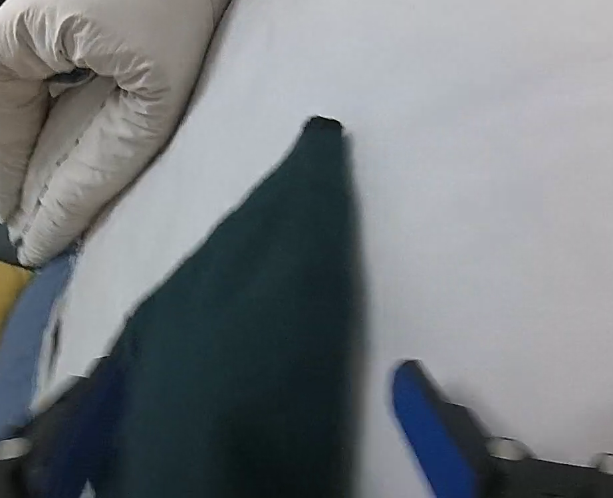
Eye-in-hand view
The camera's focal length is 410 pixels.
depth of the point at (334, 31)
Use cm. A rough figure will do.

26 centimetres.

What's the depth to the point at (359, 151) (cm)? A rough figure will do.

19 centimetres.

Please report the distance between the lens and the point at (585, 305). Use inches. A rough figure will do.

3 inches.

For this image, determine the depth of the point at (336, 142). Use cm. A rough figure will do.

20 centimetres.

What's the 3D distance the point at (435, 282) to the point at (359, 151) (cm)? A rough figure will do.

8 centimetres.

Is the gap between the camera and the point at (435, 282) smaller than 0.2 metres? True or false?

True.

